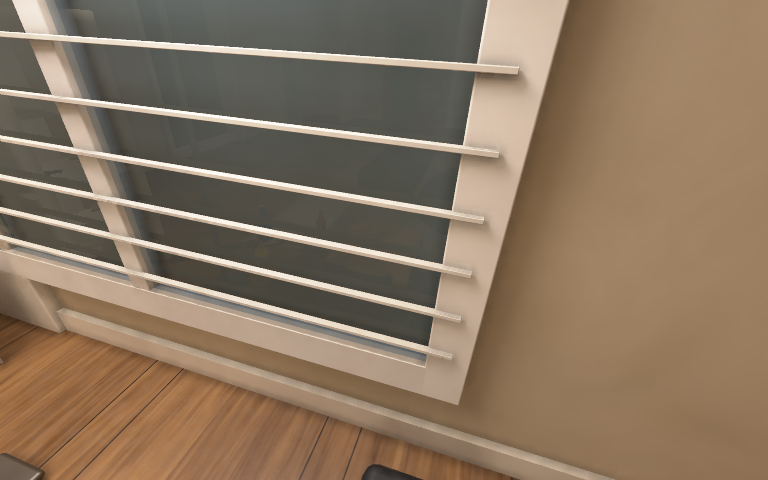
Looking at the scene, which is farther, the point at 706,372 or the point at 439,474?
the point at 439,474

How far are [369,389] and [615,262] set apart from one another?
2.913 ft

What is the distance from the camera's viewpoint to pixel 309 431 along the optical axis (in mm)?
1259

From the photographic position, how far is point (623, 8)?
0.534m

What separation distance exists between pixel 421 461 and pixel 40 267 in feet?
5.464

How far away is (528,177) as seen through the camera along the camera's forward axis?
69.8 cm

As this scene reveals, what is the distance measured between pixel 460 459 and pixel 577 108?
1.196 metres

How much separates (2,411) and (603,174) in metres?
2.140

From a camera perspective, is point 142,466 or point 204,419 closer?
point 142,466

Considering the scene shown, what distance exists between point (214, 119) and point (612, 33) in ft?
2.610

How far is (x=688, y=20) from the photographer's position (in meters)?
0.519

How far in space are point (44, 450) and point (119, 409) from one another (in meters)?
0.218

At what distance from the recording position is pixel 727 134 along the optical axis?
1.875 ft

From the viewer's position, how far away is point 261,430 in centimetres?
125.3

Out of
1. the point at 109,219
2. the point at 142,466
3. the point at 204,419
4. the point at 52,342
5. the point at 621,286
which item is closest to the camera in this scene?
the point at 621,286

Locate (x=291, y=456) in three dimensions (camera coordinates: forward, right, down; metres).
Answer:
(1.180, -0.331, 0.774)

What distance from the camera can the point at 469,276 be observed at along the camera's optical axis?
756 millimetres

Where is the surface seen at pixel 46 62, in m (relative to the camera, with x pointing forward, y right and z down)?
(0.828, -0.846, -0.445)

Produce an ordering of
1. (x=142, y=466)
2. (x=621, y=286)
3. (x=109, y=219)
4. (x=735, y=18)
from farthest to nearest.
(x=142, y=466), (x=109, y=219), (x=621, y=286), (x=735, y=18)

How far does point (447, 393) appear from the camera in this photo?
98.9 centimetres

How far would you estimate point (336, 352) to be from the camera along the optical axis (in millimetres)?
1046

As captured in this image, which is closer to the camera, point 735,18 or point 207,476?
point 735,18

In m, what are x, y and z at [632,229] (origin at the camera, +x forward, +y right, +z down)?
(0.689, 0.518, -0.022)
